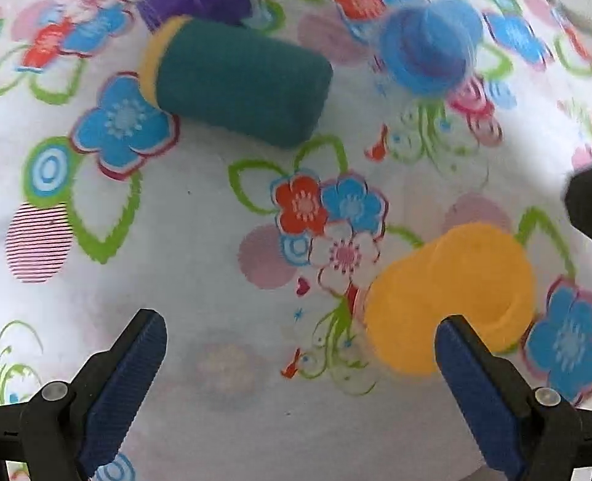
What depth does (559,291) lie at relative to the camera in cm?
21.8

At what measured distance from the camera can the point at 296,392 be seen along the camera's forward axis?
195 mm

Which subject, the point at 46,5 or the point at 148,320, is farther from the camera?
the point at 46,5

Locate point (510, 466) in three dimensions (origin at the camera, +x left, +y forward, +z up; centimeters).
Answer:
(-4.6, 6.1, -5.0)

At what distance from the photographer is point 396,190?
0.234 m

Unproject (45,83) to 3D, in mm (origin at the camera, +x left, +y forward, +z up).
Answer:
(216, 250, 129)

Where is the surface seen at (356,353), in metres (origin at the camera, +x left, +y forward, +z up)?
(-0.033, 0.203, -0.064)

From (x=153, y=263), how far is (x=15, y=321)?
10.9cm

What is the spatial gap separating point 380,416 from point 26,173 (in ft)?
0.942

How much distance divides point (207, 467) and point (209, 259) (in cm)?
12.0

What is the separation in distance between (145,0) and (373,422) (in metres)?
0.313

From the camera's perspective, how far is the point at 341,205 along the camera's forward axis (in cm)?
23.0

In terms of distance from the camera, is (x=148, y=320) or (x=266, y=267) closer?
(x=148, y=320)

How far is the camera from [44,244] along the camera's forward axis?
0.688 ft

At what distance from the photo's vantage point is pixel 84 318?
19.9 centimetres

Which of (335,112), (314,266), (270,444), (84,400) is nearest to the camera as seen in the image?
(84,400)

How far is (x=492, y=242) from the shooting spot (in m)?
0.138

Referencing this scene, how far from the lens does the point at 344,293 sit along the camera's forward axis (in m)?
0.213

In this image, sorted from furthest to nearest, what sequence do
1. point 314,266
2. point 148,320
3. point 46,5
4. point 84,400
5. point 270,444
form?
point 46,5
point 314,266
point 270,444
point 148,320
point 84,400

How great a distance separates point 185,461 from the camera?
0.586 ft

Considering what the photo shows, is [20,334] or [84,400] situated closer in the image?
[84,400]

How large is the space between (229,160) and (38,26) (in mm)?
278

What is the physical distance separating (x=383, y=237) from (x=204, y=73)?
0.143 metres
